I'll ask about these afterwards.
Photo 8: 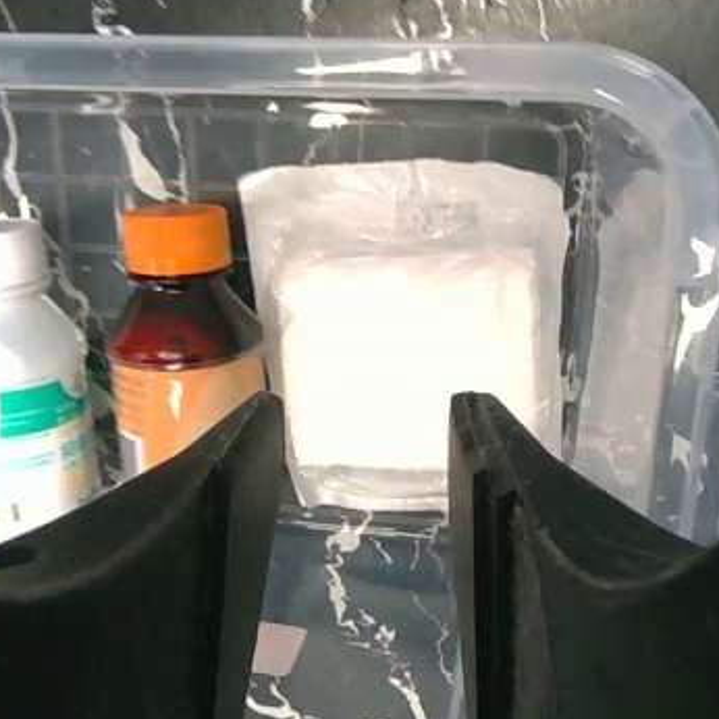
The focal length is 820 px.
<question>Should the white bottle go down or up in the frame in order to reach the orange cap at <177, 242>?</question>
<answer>up</answer>
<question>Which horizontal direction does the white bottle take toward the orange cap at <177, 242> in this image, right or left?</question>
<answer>right</answer>
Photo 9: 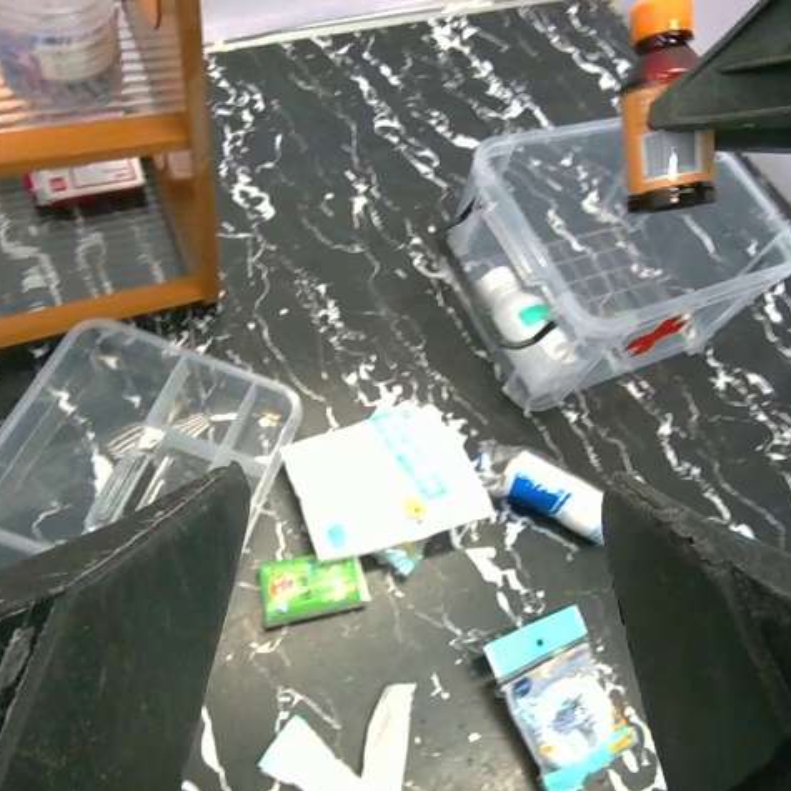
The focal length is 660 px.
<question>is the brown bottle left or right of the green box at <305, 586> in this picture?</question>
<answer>right</answer>
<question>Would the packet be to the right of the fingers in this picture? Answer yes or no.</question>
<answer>yes</answer>
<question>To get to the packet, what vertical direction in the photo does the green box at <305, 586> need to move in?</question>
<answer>down</answer>
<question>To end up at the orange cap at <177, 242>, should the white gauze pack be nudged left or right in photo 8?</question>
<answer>left</answer>
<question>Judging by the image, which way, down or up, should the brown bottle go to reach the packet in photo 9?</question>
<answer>down</answer>
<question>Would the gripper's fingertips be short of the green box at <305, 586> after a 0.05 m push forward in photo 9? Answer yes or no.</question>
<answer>yes</answer>
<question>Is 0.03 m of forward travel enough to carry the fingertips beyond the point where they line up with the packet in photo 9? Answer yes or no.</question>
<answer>yes</answer>
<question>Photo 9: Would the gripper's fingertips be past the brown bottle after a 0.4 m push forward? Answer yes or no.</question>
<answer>yes</answer>
